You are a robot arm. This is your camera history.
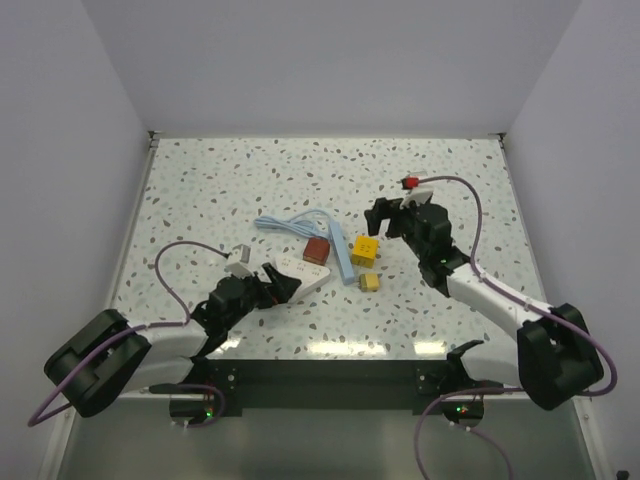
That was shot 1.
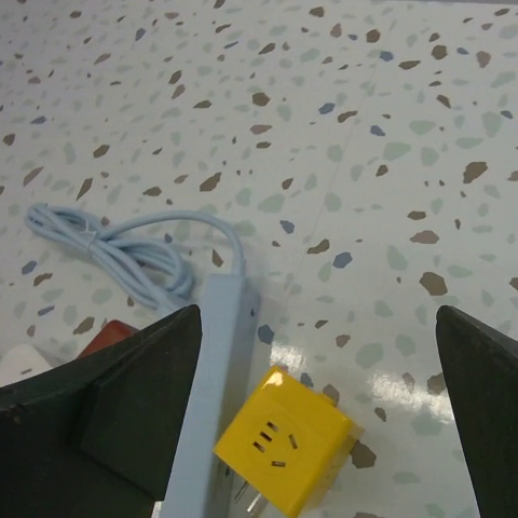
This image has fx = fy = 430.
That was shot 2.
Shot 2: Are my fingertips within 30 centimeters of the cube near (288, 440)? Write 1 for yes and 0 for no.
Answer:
1
